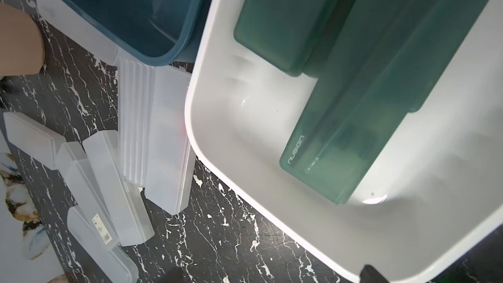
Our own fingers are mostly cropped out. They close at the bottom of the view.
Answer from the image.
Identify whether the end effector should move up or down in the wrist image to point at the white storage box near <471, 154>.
up
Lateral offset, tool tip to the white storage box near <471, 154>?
166 mm to the right
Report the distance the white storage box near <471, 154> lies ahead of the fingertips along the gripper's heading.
approximately 96 mm
